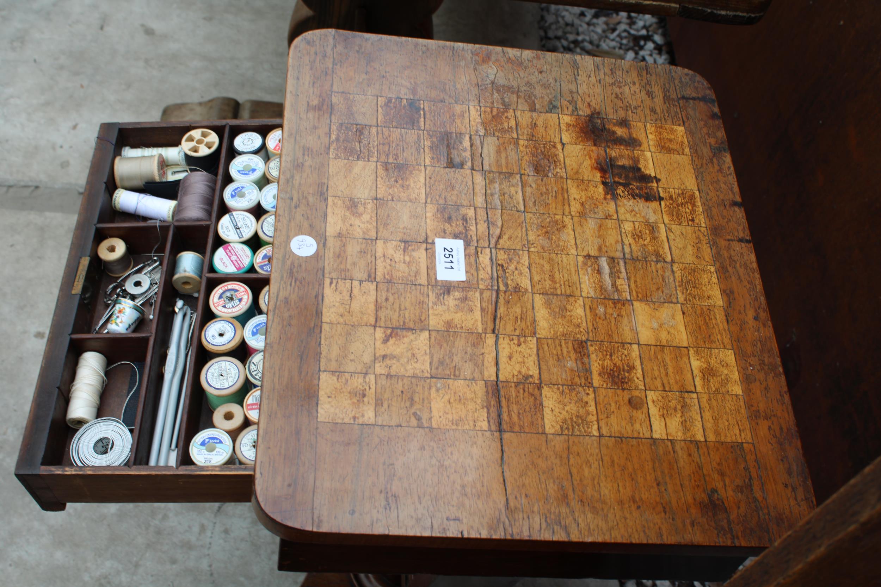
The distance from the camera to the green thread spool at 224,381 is 784 mm.
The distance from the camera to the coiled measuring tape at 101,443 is 759 mm.
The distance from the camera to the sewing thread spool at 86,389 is 774 mm.
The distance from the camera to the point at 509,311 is 573 mm.
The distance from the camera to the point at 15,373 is 991 mm.
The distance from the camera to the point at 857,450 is 816 mm.
